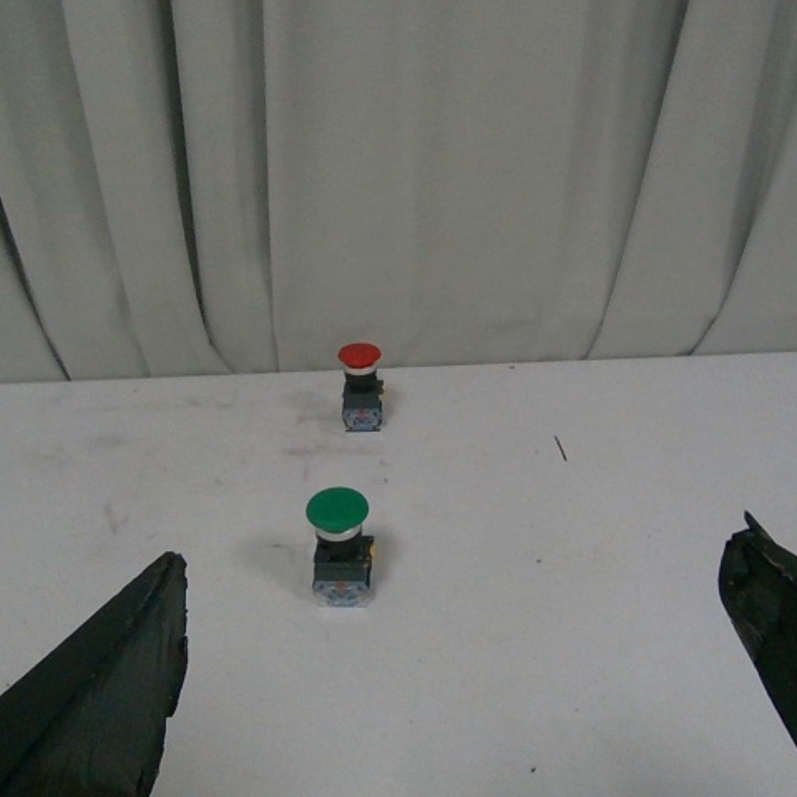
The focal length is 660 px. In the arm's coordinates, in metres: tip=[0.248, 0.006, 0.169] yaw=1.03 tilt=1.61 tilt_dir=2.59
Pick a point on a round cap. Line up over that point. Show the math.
Round cap: at (336, 510)
Spot straight below the gripper: below the picture
Error right in the picture ≈ -0.038 m
Error up in the picture ≈ 0.248 m
Picture right, in the arm's axes = (cos(yaw), sin(yaw)) = (cos(1.03), sin(1.03)) = (0.515, 0.857)
Picture up, in the arm's axes = (-sin(yaw), cos(yaw)) = (-0.857, 0.515)
Move = error right × picture right + error up × picture up = -0.038 × (0.515, 0.857) + 0.248 × (-0.857, 0.515) = (-0.232, 0.095) m
New position = tip + move = (0.248, 0.006) + (-0.232, 0.095) = (0.016, 0.101) m
Distance to move = √((-0.232)² + 0.095²) = 0.251 m
Already lined up (within 0.02 m)? 0.251 ≥ 0.02, so no
